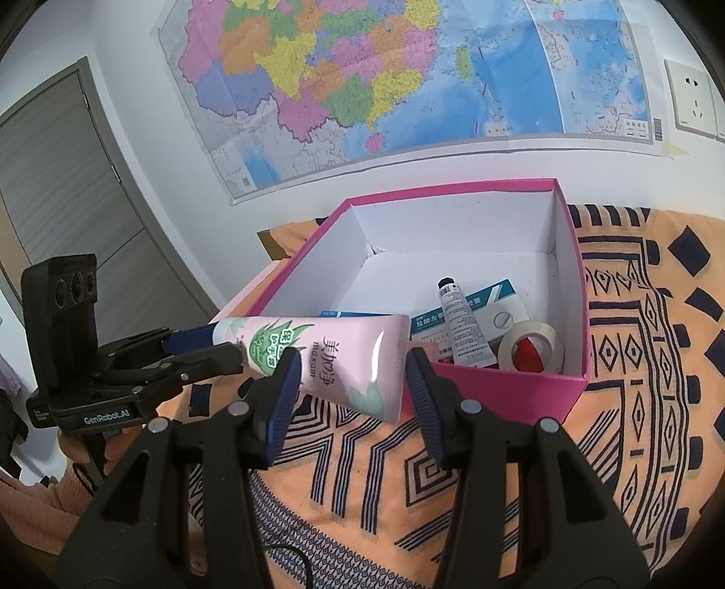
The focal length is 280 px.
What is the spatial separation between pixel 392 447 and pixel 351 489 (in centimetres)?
5.2

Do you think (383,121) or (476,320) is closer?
(476,320)

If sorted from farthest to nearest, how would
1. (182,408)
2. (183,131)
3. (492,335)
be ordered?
(183,131) > (182,408) > (492,335)

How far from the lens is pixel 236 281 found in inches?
44.32

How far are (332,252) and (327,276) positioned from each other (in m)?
0.03

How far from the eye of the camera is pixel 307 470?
219 millimetres

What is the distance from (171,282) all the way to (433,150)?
136.9 cm

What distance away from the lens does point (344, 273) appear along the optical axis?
399 mm

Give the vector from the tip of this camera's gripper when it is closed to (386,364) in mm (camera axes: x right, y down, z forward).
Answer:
(14, -2, -10)

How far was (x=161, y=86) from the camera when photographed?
52.6cm

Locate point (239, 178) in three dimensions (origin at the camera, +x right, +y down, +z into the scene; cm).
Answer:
(-28.2, -26.9, 63.0)

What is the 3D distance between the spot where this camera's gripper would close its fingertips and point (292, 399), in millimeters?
42

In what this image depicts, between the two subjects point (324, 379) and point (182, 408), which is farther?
point (182, 408)

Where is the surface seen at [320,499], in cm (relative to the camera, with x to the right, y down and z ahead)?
(-2.8, 18.8, 19.1)

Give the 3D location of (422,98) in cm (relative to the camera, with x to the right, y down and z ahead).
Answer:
(9.1, -24.3, 29.5)

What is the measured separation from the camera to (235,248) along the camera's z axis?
908mm

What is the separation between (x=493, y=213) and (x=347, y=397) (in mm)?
283

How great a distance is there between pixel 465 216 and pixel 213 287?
4.552 ft

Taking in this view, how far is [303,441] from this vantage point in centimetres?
24.7

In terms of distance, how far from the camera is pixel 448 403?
79 millimetres

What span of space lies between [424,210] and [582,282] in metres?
0.24

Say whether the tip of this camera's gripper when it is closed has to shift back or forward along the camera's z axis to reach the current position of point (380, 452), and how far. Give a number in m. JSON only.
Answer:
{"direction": "forward", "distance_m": 0.082}

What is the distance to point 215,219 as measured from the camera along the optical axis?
0.86m

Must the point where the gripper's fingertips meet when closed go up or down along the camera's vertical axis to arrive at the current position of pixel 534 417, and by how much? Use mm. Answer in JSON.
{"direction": "down", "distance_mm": 50}

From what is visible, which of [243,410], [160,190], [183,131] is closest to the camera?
[243,410]

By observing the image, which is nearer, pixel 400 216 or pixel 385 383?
pixel 385 383

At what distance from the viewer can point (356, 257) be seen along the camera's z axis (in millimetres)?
420
